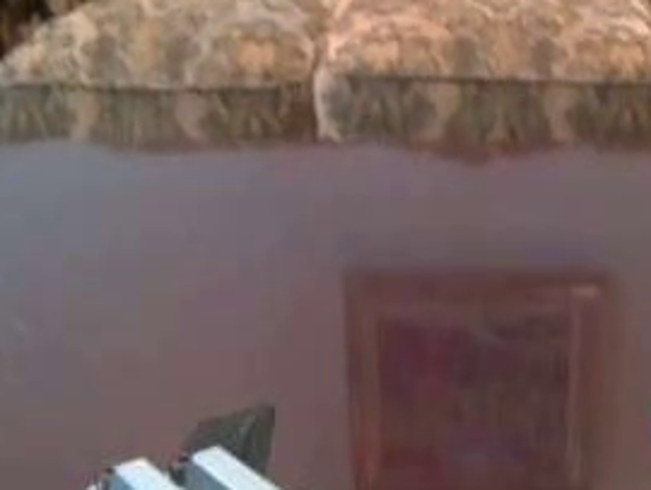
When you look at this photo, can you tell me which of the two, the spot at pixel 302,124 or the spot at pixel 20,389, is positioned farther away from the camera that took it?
The spot at pixel 302,124
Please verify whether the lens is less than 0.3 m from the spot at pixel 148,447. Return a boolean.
False
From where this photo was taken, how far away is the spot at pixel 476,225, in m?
Approximately 0.710 m
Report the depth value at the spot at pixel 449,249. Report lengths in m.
Approximately 0.680 m
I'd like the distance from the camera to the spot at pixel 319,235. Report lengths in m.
Approximately 0.716 m
